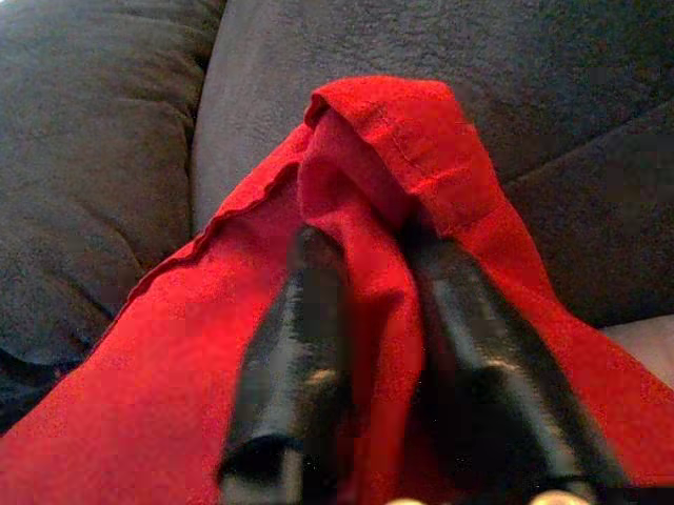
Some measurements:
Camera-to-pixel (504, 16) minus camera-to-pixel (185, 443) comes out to 2.6 centimeters.
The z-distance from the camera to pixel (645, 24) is 9.8 centimeters.
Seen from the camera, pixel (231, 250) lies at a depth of 12.5 centimeters.
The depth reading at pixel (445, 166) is 8.8 centimeters.
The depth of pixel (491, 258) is 9.1 centimeters.
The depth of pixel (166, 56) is 30.8 centimeters.
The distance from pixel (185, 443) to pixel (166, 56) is 30.1 centimeters.
